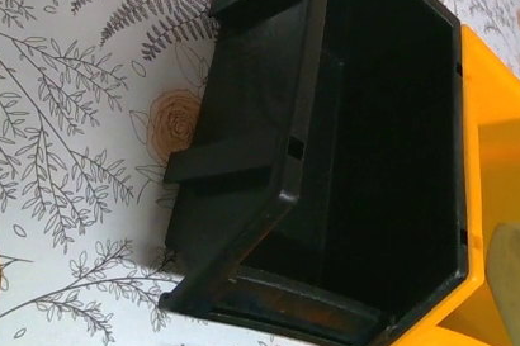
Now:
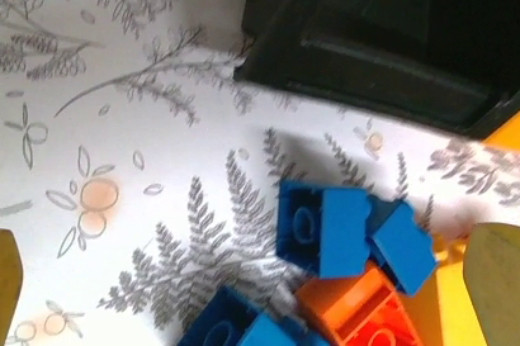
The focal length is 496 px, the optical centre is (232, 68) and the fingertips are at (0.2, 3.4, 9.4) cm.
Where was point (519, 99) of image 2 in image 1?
[404, 324]
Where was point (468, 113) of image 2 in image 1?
[362, 334]
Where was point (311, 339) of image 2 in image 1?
out of view
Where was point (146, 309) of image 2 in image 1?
out of view
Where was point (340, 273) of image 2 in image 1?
out of view
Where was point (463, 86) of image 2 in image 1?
[358, 311]
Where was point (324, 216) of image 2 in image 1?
out of view
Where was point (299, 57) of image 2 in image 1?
[225, 289]
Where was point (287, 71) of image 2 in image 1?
[211, 302]
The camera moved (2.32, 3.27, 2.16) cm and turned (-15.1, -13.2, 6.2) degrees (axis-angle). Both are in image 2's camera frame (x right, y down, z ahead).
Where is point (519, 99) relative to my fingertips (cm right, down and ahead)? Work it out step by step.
Same point in image 1: (404, 324)
Lens distortion: small
Without the rotation = (404, 324) rotated by (15.1, 13.2, -6.2) degrees = (543, 168)
Disparity in y = 168 - 99 = 69 px
Pixels from centre = 168 - 68 = 100 px
Depth = (focal length × move down - pixels from centre × move ahead) / disparity = (496 × 3.27 - 100 × 2.16) / 69 = (1621.92 - 216) / 69 = 1405.92 / 69 = 20.4 cm
Right of the camera ≈ 12.0 cm
Down from the camera ≈ 1.3 cm
Offset = (right, down, depth) - fingertips = (12.0, 1.3, 20.4) - (0.2, 3.4, 9.4) = (11.8, -2.1, 11.0) cm
Would the fingertips close on that exact spot? no
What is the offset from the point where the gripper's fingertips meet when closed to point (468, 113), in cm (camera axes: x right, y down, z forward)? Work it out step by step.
Same point in image 1: (362, 334)
Lens distortion: small
Without the rotation = (362, 334) rotated by (15.1, 13.2, -6.2) degrees = (497, 179)
Disparity in y = 179 - 113 = 66 px
Pixels from centre = 179 - 68 = 111 px
Depth = (focal length × move down - pixels from centre × move ahead) / disparity = (496 × 3.27 - 111 × 2.16) / 66 = (1621.92 - 239.76) / 66 = 1382.16 / 66 = 20.9 cm
Right of the camera = (x - centre x) × depth / focal length = (468 - 232) × 20.9 / 496 = 9.9 cm
Down from the camera = (y - centre y) × depth / focal length = (113 - 68) × 20.9 / 496 = 1.9 cm
Offset = (right, down, depth) - fingertips = (9.9, 1.9, 20.9) - (0.2, 3.4, 9.4) = (9.7, -1.5, 11.5) cm
Would the fingertips close on that exact spot? no
